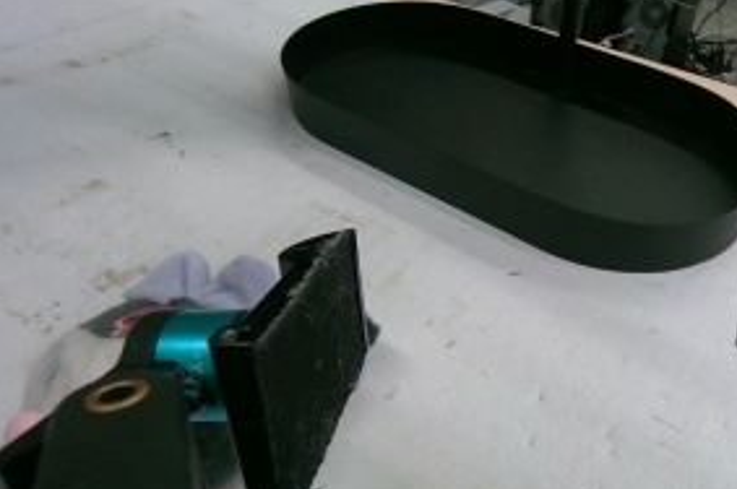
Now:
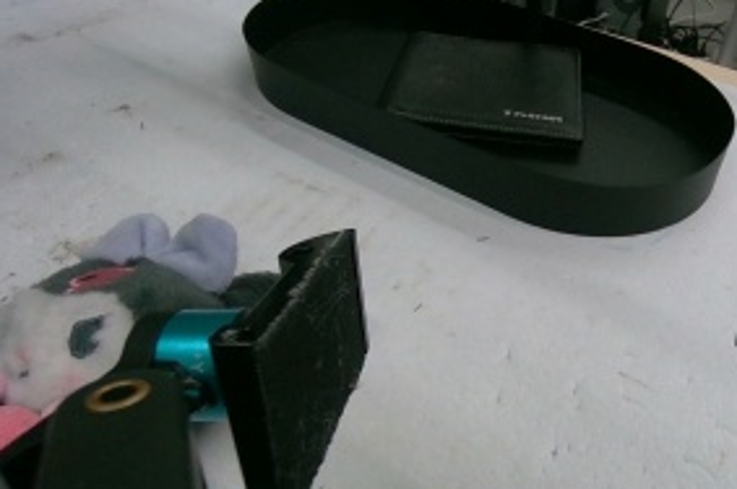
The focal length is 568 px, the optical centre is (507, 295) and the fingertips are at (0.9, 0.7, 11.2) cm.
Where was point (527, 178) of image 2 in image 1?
[558, 209]
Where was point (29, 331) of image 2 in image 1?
[78, 374]
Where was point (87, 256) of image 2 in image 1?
[132, 295]
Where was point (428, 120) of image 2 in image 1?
[458, 148]
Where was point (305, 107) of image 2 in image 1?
[339, 135]
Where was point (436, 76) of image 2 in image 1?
[465, 103]
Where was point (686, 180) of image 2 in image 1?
[723, 216]
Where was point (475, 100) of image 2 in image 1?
[504, 127]
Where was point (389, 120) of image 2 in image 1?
[420, 148]
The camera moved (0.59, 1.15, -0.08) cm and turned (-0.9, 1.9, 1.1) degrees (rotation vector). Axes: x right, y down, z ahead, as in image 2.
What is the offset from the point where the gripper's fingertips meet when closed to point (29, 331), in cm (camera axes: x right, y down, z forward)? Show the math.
In image 1: (78, 374)
Lens distortion: small
Corrected for the turn = (78, 374) rotated by (0.9, -1.9, -1.1) degrees = (50, 375)
Parallax in y = 375 − 331 = 44 px
Pixels from centre = 375 − 295 = 80 px
Depth = (focal length × move down − pixels from centre × move ahead) / parallax = (568 × 1.15 − 80 × (-0.08)) / 44 = (653.2 − (-6.4)) / 44 = 659.6 / 44 = 15.0 cm
Right of the camera = (x − centre x) × depth / focal length = (29 − 507) × 15.0 / 568 = -12.6 cm
Down from the camera = (y − centre y) × depth / focal length = (331 − 295) × 15.0 / 568 = 1.0 cm
Offset = (right, down, depth) − fingertips = (-12.6, 1.0, 15.0) − (0.9, 0.7, 11.2) = (-13.5, 0.3, 3.8) cm
Between the fingers? no
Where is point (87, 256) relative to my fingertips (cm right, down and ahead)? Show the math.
In image 1: (132, 295)
Lens distortion: small
Corrected for the turn = (132, 295) rotated by (0.9, -1.9, -1.1) degrees = (104, 294)
Parallax in y = 294 − 256 = 38 px
Pixels from centre = 294 − 295 = -1 px
Depth = (focal length × move down − pixels from centre × move ahead) / parallax = (568 × 1.15 − (-1) × (-0.08)) / 38 = (653.2 − 0.08) / 38 = 653.12 / 38 = 17.2 cm
Right of the camera ≈ -12.9 cm
Down from the camera ≈ -1.2 cm
Offset = (right, down, depth) − fingertips = (-12.9, -1.2, 17.2) − (0.9, 0.7, 11.2) = (-13.8, -1.9, 6.0) cm
Between the fingers? no
